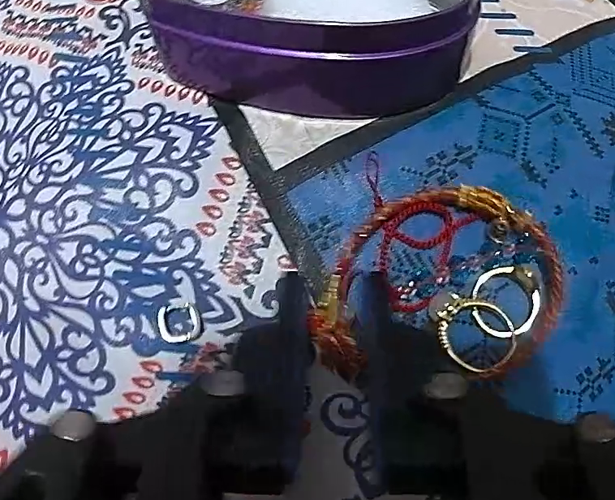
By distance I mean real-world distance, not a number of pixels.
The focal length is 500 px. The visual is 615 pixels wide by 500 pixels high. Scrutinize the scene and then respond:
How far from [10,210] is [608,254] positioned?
0.580 feet

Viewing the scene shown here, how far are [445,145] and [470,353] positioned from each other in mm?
60

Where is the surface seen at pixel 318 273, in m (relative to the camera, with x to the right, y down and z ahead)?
(0.003, 0.006, 0.128)

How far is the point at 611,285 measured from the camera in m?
0.125

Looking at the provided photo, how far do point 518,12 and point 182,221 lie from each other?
5.58 inches

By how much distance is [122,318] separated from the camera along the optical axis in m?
0.121

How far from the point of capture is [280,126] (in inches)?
5.69

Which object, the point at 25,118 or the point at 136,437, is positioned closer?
the point at 136,437

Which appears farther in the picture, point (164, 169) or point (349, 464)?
point (164, 169)

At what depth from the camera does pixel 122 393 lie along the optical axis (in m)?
0.112

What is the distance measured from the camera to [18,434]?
9.8 centimetres

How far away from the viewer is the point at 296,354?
0.310 feet

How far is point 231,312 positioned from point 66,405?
1.90 inches

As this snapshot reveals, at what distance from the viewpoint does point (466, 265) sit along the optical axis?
12.8 centimetres

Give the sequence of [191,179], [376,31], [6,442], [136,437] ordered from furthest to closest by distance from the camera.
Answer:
[191,179]
[376,31]
[6,442]
[136,437]

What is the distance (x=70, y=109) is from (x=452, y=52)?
0.121 meters

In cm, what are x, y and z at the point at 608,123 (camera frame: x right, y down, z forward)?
(10.0, -3.8, 14.0)

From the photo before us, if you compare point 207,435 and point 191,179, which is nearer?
point 207,435

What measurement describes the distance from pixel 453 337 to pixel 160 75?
4.81 inches

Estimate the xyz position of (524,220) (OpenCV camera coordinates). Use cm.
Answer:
(6.1, -0.7, 13.2)

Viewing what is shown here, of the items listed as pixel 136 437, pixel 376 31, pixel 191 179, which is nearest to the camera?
pixel 136 437

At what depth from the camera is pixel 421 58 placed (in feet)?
0.408

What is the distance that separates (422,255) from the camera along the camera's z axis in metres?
0.129
